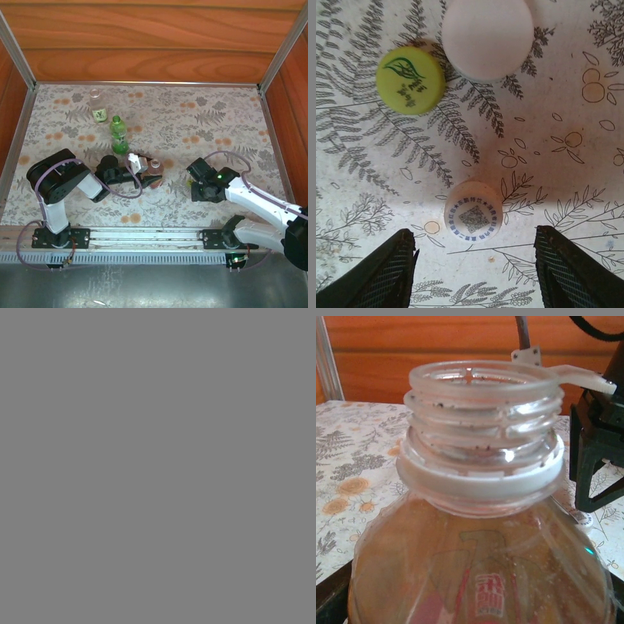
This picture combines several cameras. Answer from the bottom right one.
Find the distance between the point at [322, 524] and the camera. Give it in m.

Close to 0.268 metres.

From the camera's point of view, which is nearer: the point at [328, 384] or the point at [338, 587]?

The point at [338, 587] is the nearer one.

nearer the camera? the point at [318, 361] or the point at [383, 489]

The closer one is the point at [383, 489].

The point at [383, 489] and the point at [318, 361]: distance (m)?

I'd say 0.557 metres.

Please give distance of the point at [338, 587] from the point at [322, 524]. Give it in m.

Just about 0.244 metres.

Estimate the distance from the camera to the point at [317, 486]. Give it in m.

About 0.330 metres from the camera.

